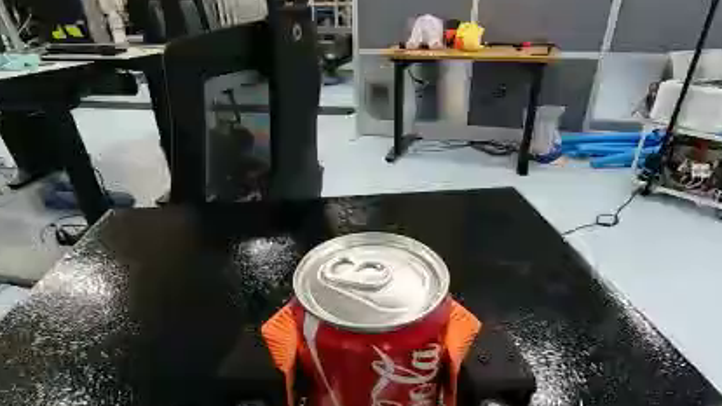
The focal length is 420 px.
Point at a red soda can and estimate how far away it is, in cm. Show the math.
Position in the image: (370, 305)
Opposite edges: (304, 366), (440, 366)
Size in pixels = 440 - 304 = 136 px
Physical size ≈ 4.7 cm
Depth = focal length · physical size / size in pixels = 420 · 4.7 / 136 = 14.5 cm
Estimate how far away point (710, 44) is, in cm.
236.9
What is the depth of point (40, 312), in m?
0.326
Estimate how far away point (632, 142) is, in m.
2.713
